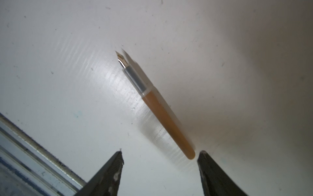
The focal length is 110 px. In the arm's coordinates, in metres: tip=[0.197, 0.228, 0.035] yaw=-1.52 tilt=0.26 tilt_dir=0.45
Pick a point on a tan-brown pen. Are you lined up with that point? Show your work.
Tan-brown pen: pixel (162, 108)
Going straight down, the gripper lands at: (161, 137)
Error right in the picture ~ 0.002 m
Error up in the picture ~ 0.034 m
Picture right, in the arm's axes = (cos(yaw), sin(yaw)) = (cos(-1.52), sin(-1.52)) = (0.051, -0.999)
Picture up, in the arm's axes = (-sin(yaw), cos(yaw)) = (0.999, 0.051)
Move = error right * picture right + error up * picture up = 0.002 * (0.051, -0.999) + 0.034 * (0.999, 0.051) = (0.034, 0.000) m
Goal = tip + move = (0.197, 0.228) + (0.034, 0.000) = (0.231, 0.228) m
Length of the move = sqrt(0.034**2 + 0.000**2) = 0.034 m
Lined up (within 0.02 m)? 0.034 >= 0.02, so no
